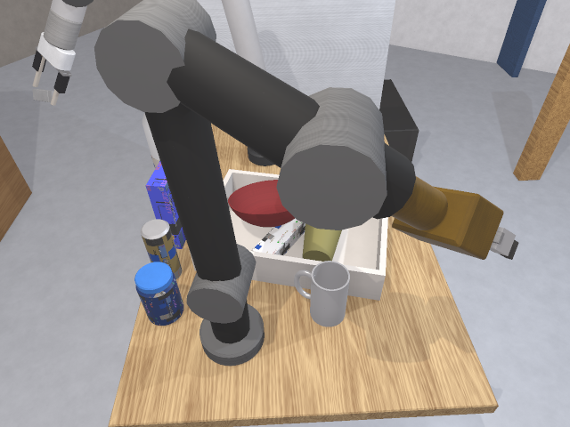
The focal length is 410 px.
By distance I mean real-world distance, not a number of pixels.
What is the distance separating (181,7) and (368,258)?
2.065 feet

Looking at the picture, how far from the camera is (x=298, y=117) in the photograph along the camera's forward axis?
0.332 metres

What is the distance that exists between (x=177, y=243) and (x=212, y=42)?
59.1cm

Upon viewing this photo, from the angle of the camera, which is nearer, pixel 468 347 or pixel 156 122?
pixel 156 122

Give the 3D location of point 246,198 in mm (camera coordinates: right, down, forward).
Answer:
(-89, -34, 946)

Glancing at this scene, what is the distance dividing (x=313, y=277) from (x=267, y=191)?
30.3 cm

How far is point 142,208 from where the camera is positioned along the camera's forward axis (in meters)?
1.963

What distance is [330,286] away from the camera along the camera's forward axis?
0.776 meters

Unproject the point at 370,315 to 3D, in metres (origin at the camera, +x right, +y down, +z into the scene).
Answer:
(0.159, 0.191, 0.772)

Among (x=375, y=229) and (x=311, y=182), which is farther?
(x=375, y=229)

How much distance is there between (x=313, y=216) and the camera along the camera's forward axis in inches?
13.44

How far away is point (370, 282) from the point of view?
76.7 cm

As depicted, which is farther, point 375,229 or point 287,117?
point 375,229

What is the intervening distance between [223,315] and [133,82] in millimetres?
364

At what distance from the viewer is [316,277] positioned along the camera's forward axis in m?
0.745

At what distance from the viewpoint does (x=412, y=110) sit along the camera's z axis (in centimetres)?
261.4

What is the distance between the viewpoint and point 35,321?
4.949 feet
